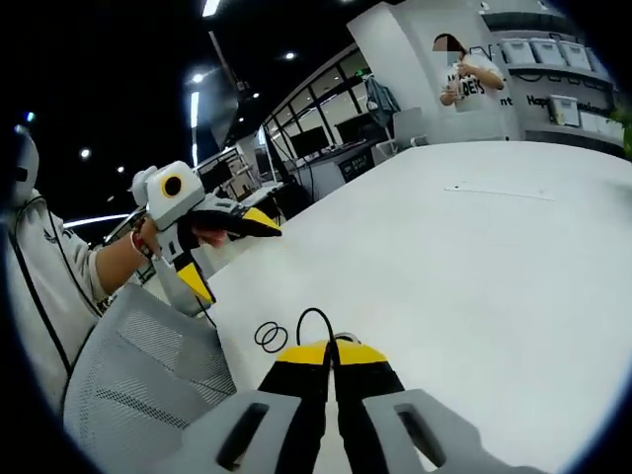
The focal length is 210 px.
range to point (313, 106) = 151.9in.
distance camera to point (371, 150) = 88.6in.
sensor-to-point (491, 221) distance = 10.7in.
range to point (264, 162) = 33.1in.
point (341, 355) distance from viewpoint = 3.4in.
depth reading for point (266, 269) = 18.6in.
point (294, 218) z distance from camera = 28.2in.
